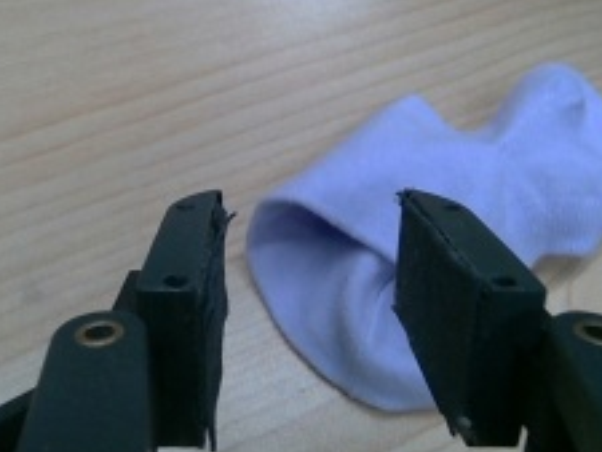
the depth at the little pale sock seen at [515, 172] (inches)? Looks like 7.0 in.
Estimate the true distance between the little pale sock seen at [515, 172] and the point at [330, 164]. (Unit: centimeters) The distance is about 5.5 cm.
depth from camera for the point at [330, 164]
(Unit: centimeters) It's about 16.9 cm away.
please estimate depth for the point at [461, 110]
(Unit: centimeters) Approximately 22.1 cm.
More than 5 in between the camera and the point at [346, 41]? Yes.
